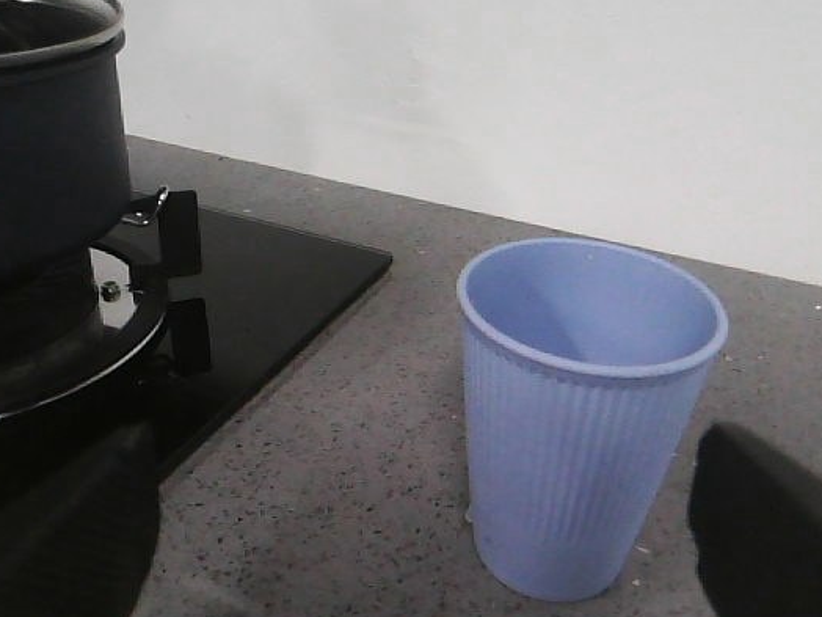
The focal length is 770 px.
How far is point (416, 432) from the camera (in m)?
0.346
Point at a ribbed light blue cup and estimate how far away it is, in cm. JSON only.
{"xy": [593, 341], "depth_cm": 28.6}
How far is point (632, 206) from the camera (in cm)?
52.5
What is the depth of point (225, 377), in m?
0.361
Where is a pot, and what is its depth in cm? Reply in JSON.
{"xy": [29, 157], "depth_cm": 30.0}
